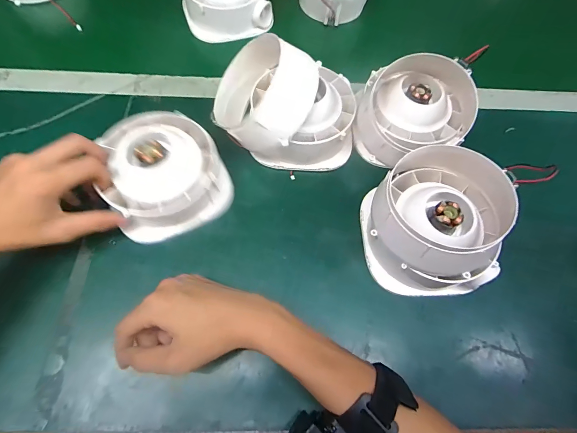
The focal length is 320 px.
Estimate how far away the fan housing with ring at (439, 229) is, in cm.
33.6
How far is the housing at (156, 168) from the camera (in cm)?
35.5
